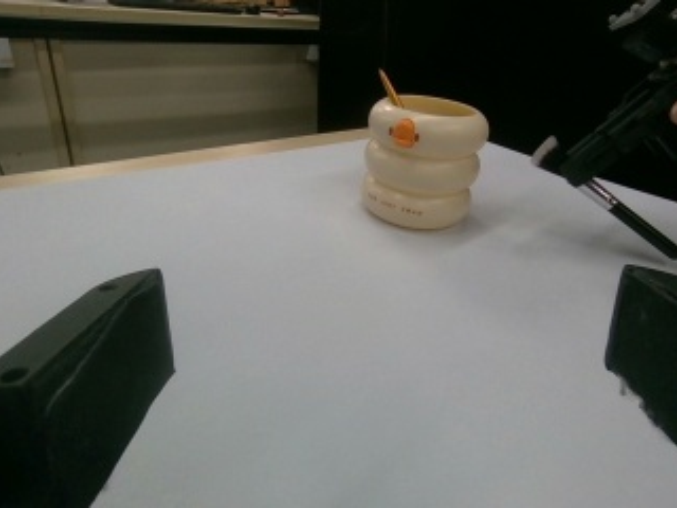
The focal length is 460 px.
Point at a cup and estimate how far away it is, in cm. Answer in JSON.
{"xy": [430, 132], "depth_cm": 35.4}
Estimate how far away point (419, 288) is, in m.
0.32
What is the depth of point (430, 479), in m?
0.20
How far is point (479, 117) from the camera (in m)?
0.38
